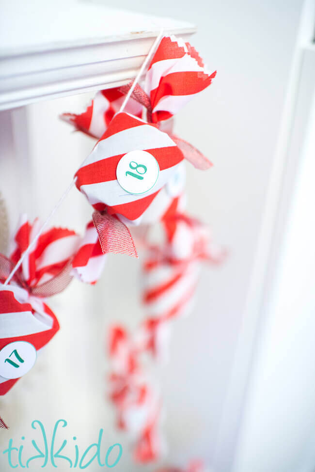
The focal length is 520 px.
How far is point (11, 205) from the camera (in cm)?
35.7
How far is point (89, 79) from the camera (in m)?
0.271
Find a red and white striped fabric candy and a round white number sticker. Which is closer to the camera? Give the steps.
Red and white striped fabric candy: pixel (134, 396), depth ≈ 55.8 cm
Round white number sticker: pixel (137, 172), depth ≈ 28.1 cm
Comparison: 28.1 < 55.8
Answer: round white number sticker
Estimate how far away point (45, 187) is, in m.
0.389
